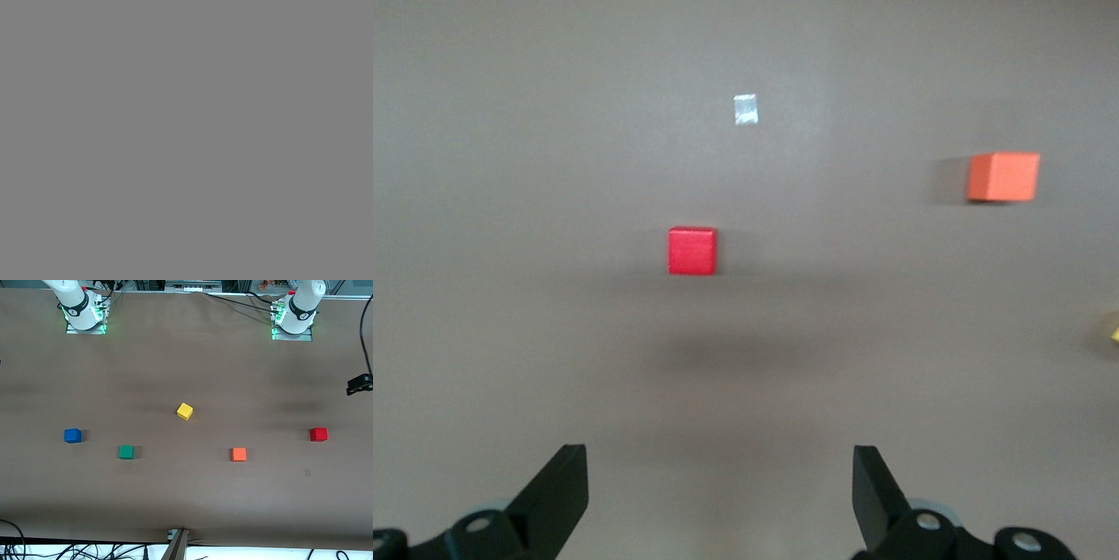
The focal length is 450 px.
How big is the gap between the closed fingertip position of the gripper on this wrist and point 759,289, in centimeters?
38.8

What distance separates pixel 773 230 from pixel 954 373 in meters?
0.30

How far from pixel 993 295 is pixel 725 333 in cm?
33.6

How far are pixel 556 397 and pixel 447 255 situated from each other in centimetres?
21.3

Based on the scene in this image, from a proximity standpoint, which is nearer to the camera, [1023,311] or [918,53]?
[918,53]

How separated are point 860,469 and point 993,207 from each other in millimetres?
486

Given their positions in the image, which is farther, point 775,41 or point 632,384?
point 632,384

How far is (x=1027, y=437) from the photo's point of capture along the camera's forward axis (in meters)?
0.60

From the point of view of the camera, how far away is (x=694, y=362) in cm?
56.5

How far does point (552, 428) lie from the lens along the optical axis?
22.82 inches

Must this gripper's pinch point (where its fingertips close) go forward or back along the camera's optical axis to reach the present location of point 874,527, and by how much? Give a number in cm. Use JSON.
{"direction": "back", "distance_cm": 3.8}

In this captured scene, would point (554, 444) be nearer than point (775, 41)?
No

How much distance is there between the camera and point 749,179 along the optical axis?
0.52 m

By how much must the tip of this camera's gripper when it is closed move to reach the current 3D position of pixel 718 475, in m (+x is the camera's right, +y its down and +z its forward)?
(-0.031, 0.192, 0.436)

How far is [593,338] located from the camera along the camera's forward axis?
55.5 cm

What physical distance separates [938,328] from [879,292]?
89 millimetres

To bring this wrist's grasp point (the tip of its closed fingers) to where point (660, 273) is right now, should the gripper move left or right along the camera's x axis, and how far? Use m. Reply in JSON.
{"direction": "left", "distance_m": 0.095}

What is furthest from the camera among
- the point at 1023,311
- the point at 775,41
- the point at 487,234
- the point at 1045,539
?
the point at 1023,311

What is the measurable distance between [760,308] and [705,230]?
0.403 feet

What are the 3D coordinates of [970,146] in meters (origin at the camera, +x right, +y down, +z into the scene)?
(0.253, -0.159, 0.515)

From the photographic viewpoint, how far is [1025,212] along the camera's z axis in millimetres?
533

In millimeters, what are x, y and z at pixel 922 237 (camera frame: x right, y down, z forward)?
(206, -57, 537)

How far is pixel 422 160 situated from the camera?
504 mm

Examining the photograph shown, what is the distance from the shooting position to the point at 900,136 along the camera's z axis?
0.51 m

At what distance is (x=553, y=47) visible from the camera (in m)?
0.48

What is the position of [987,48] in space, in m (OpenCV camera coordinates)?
(0.262, -0.260, 0.492)

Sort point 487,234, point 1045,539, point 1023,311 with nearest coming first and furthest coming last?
point 1045,539
point 487,234
point 1023,311
